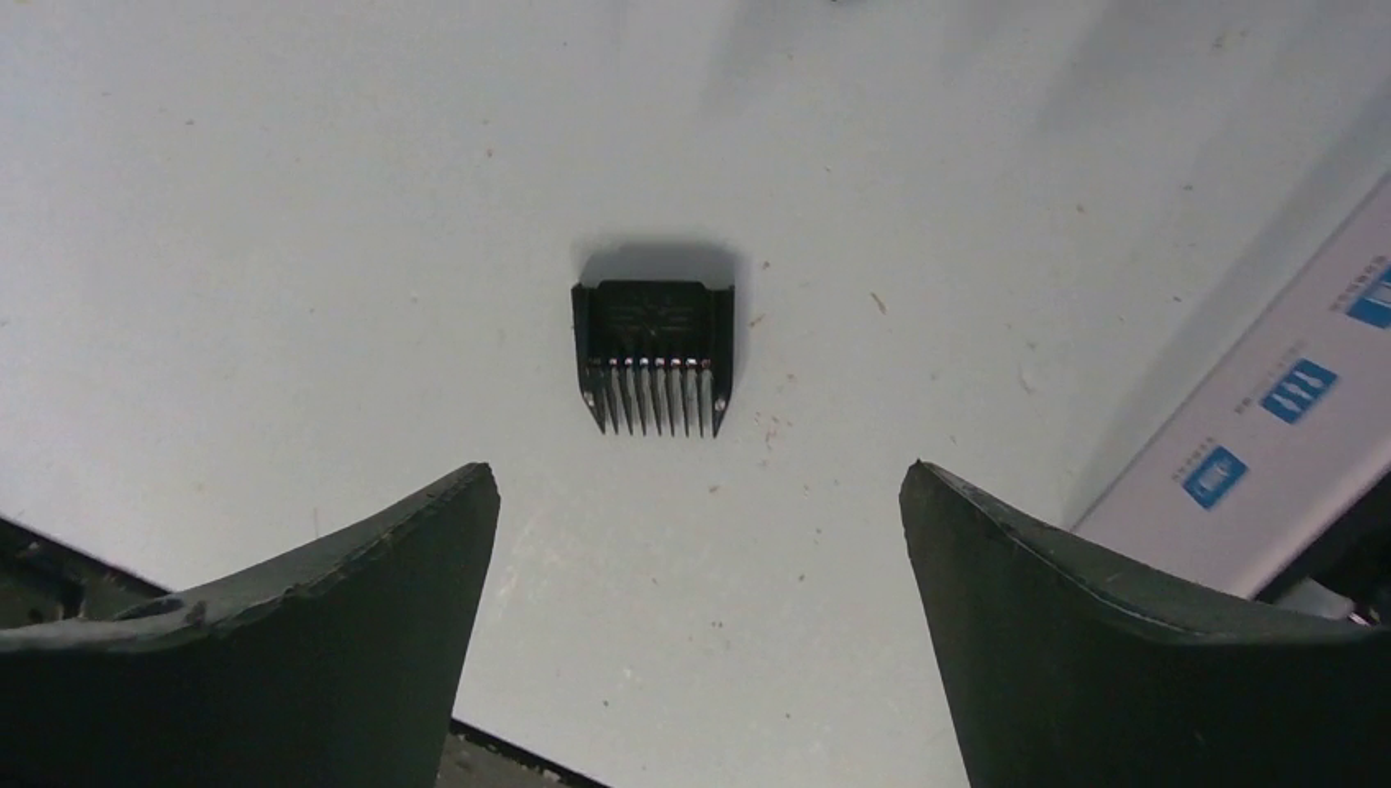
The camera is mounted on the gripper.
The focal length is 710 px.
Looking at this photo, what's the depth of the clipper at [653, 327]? 21.3 cm
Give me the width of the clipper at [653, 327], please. 4.8 cm
